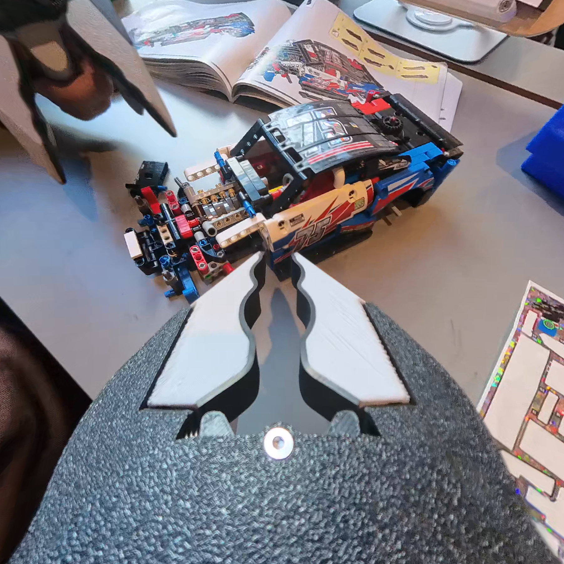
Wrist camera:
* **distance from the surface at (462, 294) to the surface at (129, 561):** 0.25 meters
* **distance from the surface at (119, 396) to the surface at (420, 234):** 0.26 meters
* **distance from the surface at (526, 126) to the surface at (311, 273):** 0.40 meters
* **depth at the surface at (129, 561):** 0.04 meters
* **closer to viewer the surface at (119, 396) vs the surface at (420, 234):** the surface at (119, 396)
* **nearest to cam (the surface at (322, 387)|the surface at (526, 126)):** the surface at (322, 387)
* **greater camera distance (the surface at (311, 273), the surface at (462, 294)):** the surface at (462, 294)
